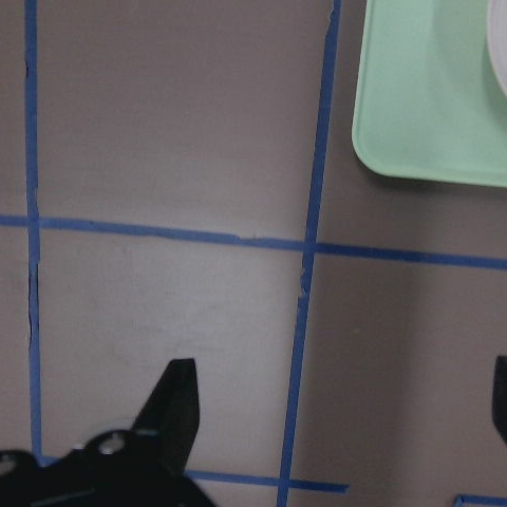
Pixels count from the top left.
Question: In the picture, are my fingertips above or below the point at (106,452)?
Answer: above

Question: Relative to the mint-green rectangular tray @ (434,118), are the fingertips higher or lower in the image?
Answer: lower

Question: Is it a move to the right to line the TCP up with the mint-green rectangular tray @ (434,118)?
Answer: yes

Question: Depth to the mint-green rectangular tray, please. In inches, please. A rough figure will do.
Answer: approx. 16 inches

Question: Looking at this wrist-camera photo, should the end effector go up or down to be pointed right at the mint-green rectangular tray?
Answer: up

